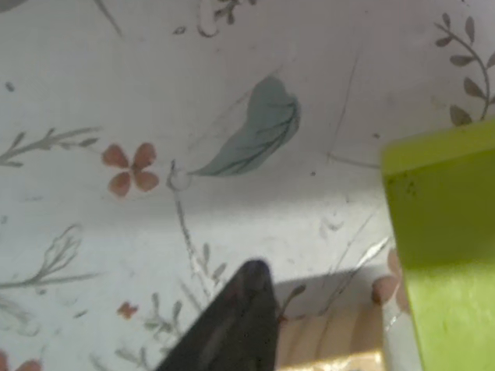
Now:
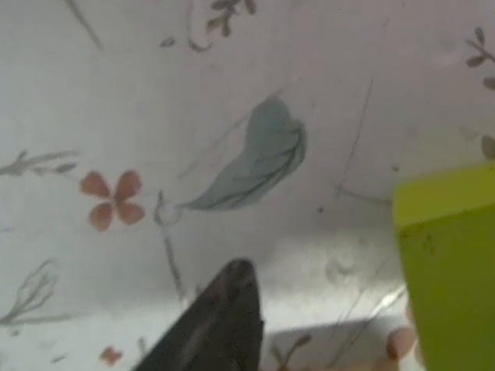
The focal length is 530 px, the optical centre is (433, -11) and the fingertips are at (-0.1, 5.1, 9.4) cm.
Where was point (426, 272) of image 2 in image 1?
[409, 222]
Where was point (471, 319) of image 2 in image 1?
[445, 257]
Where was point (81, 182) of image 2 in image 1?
[103, 154]
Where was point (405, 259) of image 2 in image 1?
[390, 215]
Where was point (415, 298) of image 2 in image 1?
[397, 240]
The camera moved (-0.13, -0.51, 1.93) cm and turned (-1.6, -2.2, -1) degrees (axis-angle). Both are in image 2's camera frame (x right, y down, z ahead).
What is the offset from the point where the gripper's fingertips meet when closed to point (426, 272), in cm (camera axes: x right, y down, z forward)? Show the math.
In image 1: (409, 222)
Lens distortion: small
With the camera's turn undone = (409, 222) rotated by (1.6, 2.2, 1) degrees = (426, 204)
Shift in y = 204 - 272 = -68 px
Pixels from centre = 204 - (-11) = 215 px
Depth = (focal length * move down - pixels from centre * move ahead) / shift = (530 * (-0.51) - 215 * 1.93) / (-68) = (-270.3 - 414.95) / (-68) = -685.25 / (-68) = 10.1 cm
Right of the camera ~ -0.1 cm
Down from the camera ~ 5.1 cm
Offset = (right, down, depth) - fingertips = (-0.1, 5.1, 10.1) - (-0.1, 5.1, 9.4) = (0.0, 0.0, 0.7) cm
Would the fingertips close on that exact spot? maybe
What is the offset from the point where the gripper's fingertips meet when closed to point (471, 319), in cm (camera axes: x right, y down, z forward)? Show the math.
In image 1: (445, 257)
Lens distortion: small
With the camera's turn undone = (445, 257) rotated by (1.6, 2.2, 1) degrees = (461, 239)
Shift in y = 239 - 319 = -80 px
Pixels from centre = 239 - (-11) = 250 px
Depth = (focal length * move down - pixels from centre * move ahead) / shift = (530 * (-0.51) - 250 * 1.93) / (-80) = (-270.3 - 482.5) / (-80) = -752.8 / (-80) = 9.4 cm
Right of the camera ~ 0.7 cm
Down from the camera ~ 5.5 cm
Offset = (right, down, depth) - fingertips = (0.7, 5.5, 9.4) - (-0.1, 5.1, 9.4) = (0.8, 0.4, 0.0) cm
Would the fingertips close on that exact spot? yes
